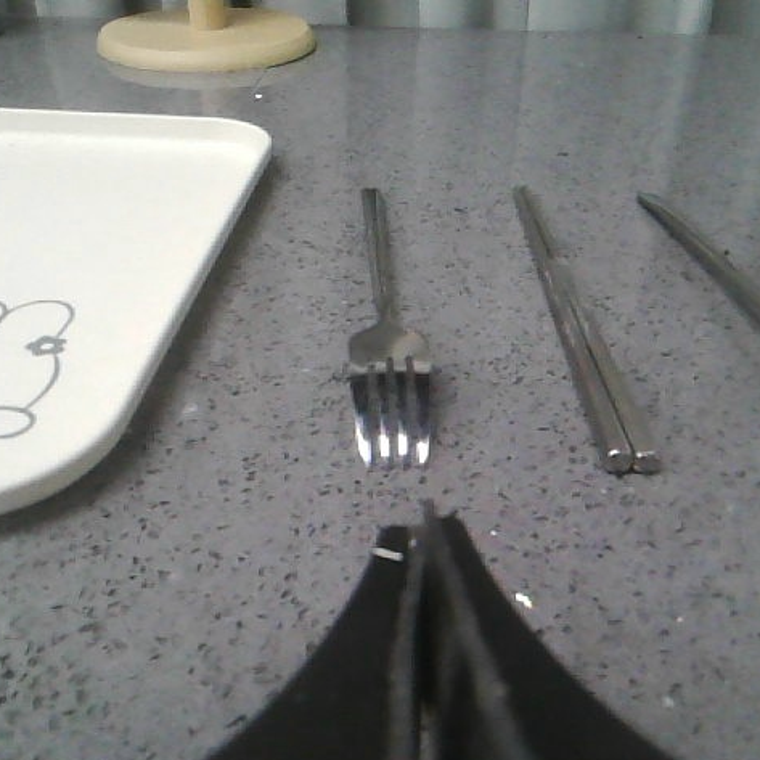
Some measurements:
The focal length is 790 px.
Question: If the picture were rotated 90 degrees clockwise, would the slim shiny metal utensil at [621, 433] appear above or below the fork at [389, 354]?
A. below
B. above
Answer: A.

Question: Numbering the items starting from the image's right edge, which gets number 1, the slim shiny metal utensil at [621, 433] or the fork at [389, 354]?
A. the slim shiny metal utensil
B. the fork
Answer: A.

